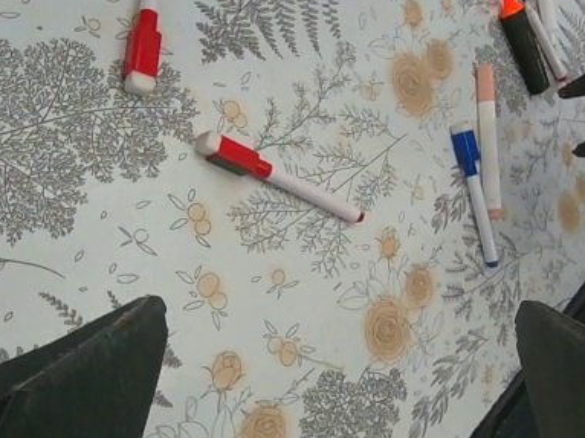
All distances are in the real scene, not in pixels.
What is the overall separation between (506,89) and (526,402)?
256 mm

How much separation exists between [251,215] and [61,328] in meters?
0.110

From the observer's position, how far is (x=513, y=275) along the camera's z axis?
1.521 ft

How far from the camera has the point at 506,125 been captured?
1.586ft

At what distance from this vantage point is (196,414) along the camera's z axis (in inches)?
11.39

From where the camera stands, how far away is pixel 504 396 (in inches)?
17.17

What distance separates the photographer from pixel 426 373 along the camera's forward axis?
387mm

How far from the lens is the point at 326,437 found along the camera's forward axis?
33.2cm

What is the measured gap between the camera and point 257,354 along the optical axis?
1.030 ft

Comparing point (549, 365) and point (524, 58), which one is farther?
point (524, 58)

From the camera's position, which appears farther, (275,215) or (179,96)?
(275,215)

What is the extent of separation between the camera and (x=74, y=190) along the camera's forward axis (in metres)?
0.271

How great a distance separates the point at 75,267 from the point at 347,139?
0.181 m

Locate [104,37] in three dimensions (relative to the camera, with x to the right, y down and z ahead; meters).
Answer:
(-0.087, -0.084, 0.289)

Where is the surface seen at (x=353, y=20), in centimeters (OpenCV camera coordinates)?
(4.0, -12.9, 39.2)

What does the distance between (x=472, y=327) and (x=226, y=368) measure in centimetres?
20.3

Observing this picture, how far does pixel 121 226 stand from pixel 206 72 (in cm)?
9.5

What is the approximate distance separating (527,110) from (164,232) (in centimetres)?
35.6

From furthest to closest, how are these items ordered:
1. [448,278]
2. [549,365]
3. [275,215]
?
[448,278]
[275,215]
[549,365]

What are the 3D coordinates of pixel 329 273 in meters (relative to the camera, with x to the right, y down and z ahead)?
(0.022, 0.032, 0.350)

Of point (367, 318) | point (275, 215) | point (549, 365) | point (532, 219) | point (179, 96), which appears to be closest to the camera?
point (549, 365)

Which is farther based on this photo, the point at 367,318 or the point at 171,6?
the point at 367,318

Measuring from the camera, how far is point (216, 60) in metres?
0.325
